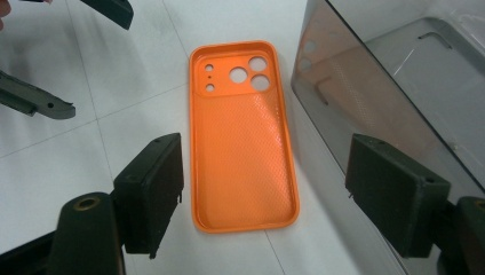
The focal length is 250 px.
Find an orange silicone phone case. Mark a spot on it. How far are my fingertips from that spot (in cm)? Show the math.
Where the fingertips would meet: at (261, 151), depth: about 11.2 cm
Orange silicone phone case: at (244, 134), depth: about 19.9 cm
Ahead = object depth - fingertip depth = 19.9 - 11.2 = 8.7 cm
Right of the fingertips: about -0.7 cm
Down from the fingertips: about -0.8 cm
Straight-line distance = sqrt(ahead^2 + right^2 + down^2) = sqrt(8.7^2 + (-0.7)^2 + (-0.8)^2) = 8.8 cm
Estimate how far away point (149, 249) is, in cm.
7.1
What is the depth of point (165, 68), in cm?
22.7
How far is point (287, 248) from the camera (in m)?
0.172
